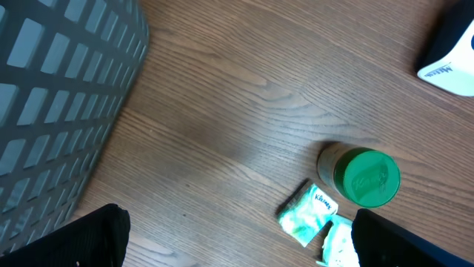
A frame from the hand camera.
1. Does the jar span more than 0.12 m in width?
no
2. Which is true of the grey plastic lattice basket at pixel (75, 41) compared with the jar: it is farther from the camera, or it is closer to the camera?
closer
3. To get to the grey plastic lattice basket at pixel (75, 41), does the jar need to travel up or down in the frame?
up
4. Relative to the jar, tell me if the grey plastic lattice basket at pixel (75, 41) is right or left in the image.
left
